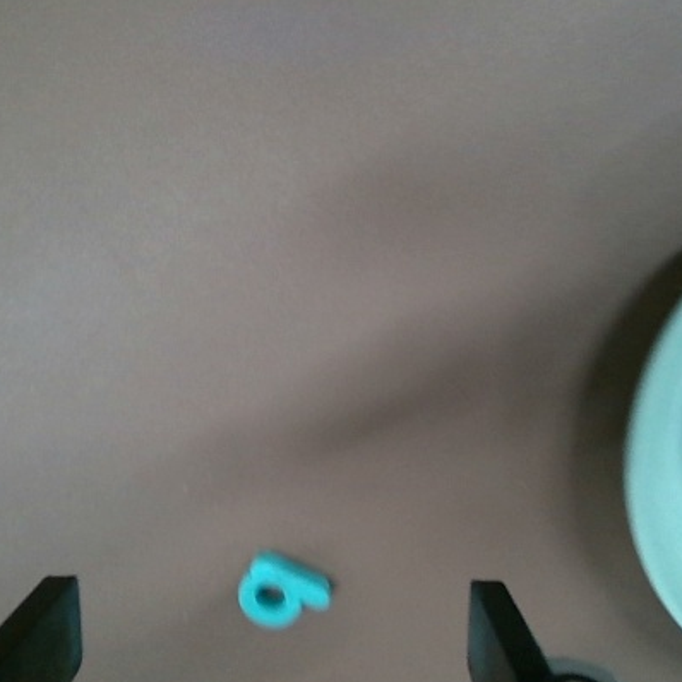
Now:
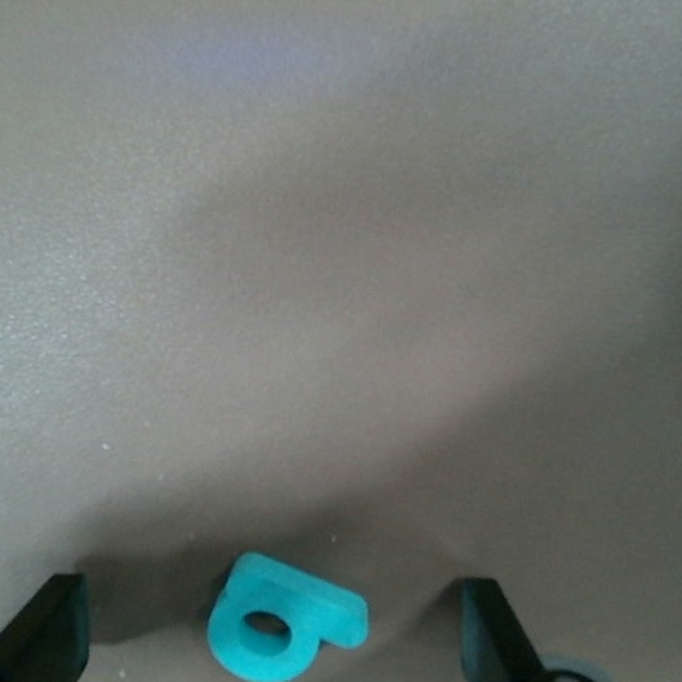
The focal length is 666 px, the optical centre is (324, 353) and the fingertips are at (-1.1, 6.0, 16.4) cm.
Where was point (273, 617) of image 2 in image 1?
[275, 588]
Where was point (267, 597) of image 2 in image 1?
[273, 577]
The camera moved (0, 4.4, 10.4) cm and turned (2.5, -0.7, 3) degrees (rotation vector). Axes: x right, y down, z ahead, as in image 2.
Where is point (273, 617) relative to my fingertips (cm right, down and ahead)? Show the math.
Match in image 1: (275, 588)
Lens distortion: small, but the shift is too small to rely on once the turn is undone
Depth by eye ≈ 14.6 cm
Right of the camera = (x − centre x) × depth / focal length = (273 − 324) × 14.6 / 666 = -1.1 cm
Down from the camera = (y − centre y) × depth / focal length = (617 − 353) × 14.6 / 666 = 5.8 cm
From the fingertips = (right, down, depth) − fingertips = (-1.1, 5.8, 14.6) − (-1.1, 6.0, 16.4) = (0.0, -0.2, -1.8) cm
If I closed now, would that point be between the fingertips? yes
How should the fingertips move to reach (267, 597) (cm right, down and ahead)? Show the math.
Match in image 1: (273, 577)
Lens distortion: small, but the shift is too small to rely on once the turn is undone
Depth by eye ≈ 13.7 cm
Right of the camera = (x − centre x) × depth / focal length = (267 − 324) × 13.7 / 666 = -1.2 cm
Down from the camera = (y − centre y) × depth / focal length = (597 − 353) × 13.7 / 666 = 5.0 cm
From the fingertips = (right, down, depth) − fingertips = (-1.2, 5.0, 13.7) − (-1.1, 6.0, 16.4) = (-0.1, -1.0, -2.7) cm
If I closed now, would that point be between the fingertips? maybe
